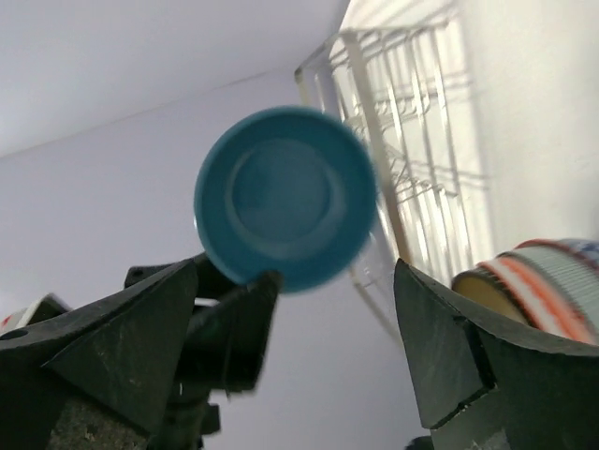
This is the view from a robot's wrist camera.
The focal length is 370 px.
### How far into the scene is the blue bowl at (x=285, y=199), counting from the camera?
0.253 m

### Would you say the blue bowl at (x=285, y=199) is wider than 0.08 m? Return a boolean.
True

